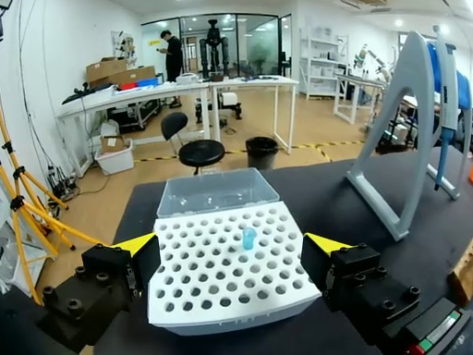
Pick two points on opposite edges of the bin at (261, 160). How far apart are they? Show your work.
Actual size ≈ 21.6 cm
Edges: (248, 153), (275, 153)
Size in pixels = 275 - 248 = 27 px
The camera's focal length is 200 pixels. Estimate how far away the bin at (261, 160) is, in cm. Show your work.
Depth = focal length × actual size / size in pixels = 200 × 21.6 / 27 = 160.0 cm
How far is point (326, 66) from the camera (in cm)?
385.9
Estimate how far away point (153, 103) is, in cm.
318.2
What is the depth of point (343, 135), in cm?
234.7
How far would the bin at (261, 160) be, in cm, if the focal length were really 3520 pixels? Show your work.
Depth = focal length × actual size / size in pixels = 3520 × 21.6 / 27 = 2816.0 cm
